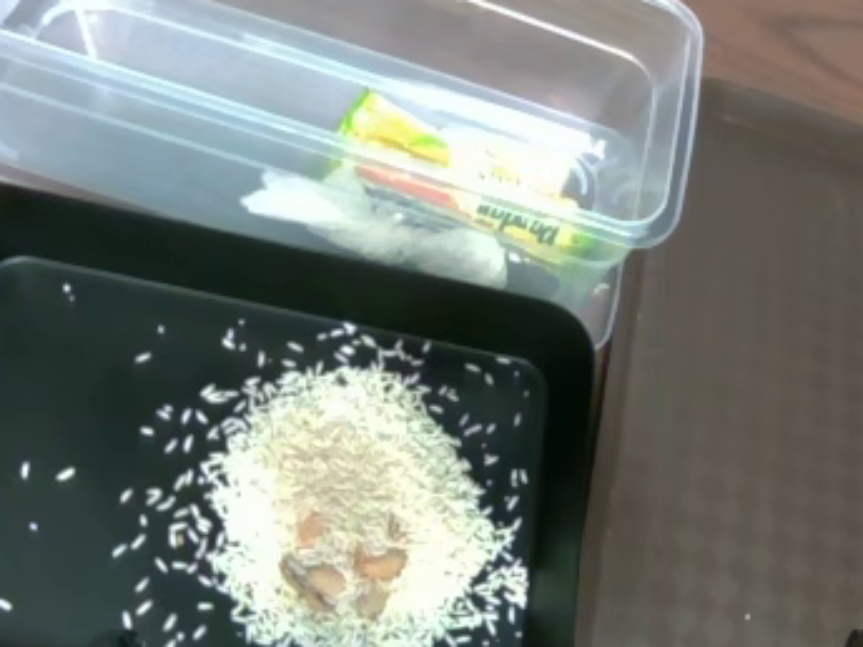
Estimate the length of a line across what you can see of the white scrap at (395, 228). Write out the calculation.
Physical size ≈ 11.3 cm
Edge pixels: (264, 176), (509, 274)
Size in pixels = √((509 − 264)² + (274 − 176)²) = 264 px
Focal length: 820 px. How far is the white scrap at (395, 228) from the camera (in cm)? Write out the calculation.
Distance = focal length × physical size / size in pixels = 820 × 11.3 / 264 = 35.1 cm
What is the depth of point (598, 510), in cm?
35.9
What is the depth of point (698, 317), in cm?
41.4
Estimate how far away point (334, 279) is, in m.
0.350
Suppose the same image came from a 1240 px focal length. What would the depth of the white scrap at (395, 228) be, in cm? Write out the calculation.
Distance = focal length × physical size / size in pixels = 1240 × 11.3 / 264 = 53.1 cm
